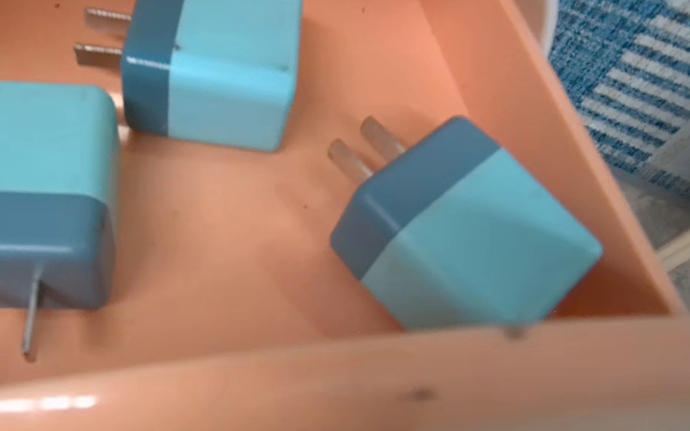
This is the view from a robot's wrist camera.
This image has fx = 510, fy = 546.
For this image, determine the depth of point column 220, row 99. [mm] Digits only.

125

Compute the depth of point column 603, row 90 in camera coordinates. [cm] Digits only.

48.1

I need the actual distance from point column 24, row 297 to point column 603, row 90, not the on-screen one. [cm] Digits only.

47.9

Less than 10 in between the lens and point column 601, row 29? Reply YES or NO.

NO.

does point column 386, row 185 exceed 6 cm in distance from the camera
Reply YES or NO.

YES.

